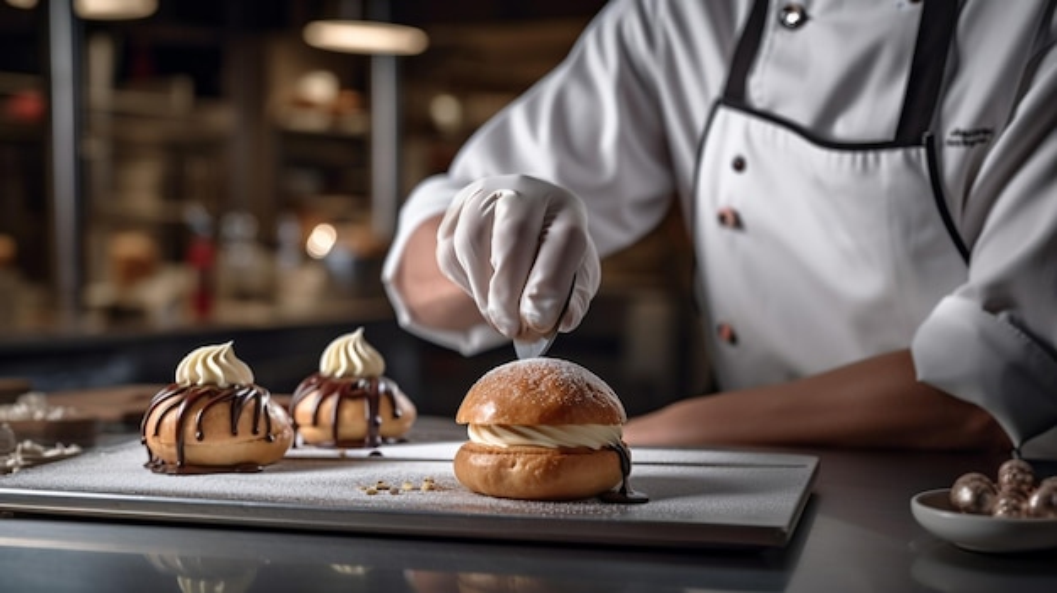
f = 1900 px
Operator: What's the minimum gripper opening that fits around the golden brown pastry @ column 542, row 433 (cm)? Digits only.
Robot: 9.4
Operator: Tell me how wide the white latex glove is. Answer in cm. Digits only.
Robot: 9.0
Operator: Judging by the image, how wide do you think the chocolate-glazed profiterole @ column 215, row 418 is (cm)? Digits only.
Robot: 9.1
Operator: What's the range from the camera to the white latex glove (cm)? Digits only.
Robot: 117.9
